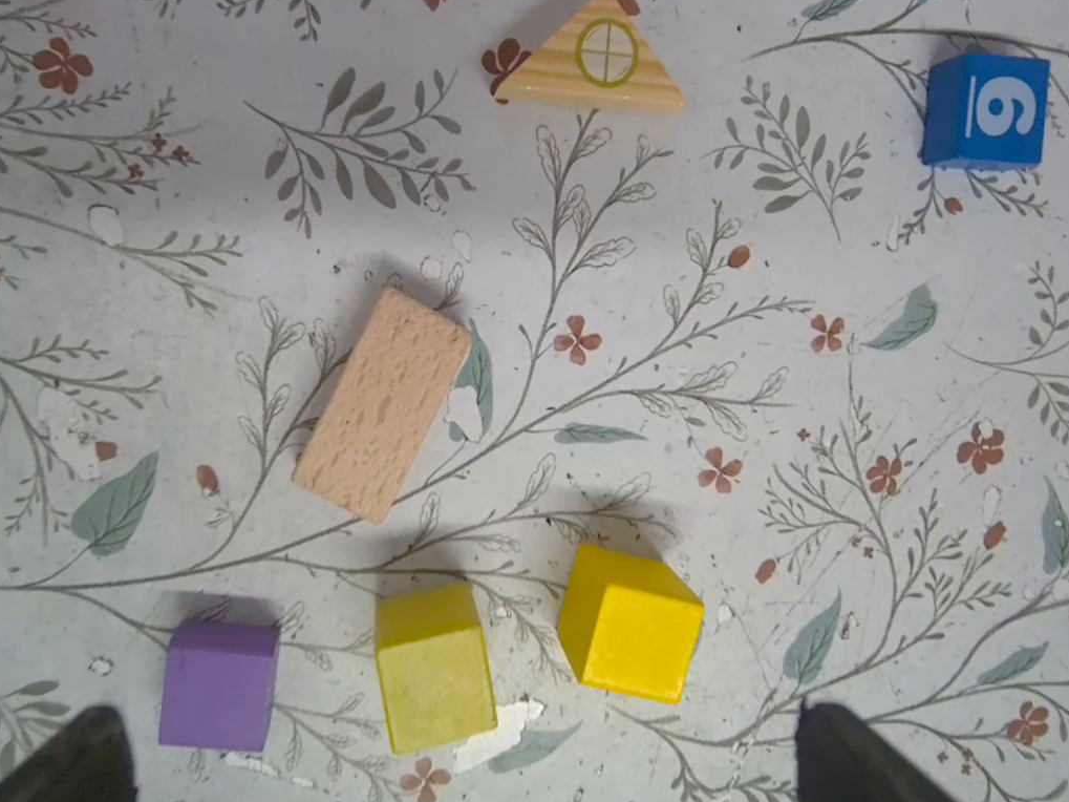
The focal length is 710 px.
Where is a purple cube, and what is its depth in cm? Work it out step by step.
Location: (218, 684)
Edge pixels: (163, 681), (273, 692)
Span in pixels = √((273 − 163)² + (692 − 681)²) = 111 px
Physical span ≈ 3.1 cm
Distance from the camera = focal length × physical span ÷ span in pixels = 710 × 3.1 ÷ 111 = 19.8 cm
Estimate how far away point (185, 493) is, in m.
0.214
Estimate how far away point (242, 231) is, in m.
0.210
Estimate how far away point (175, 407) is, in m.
0.212
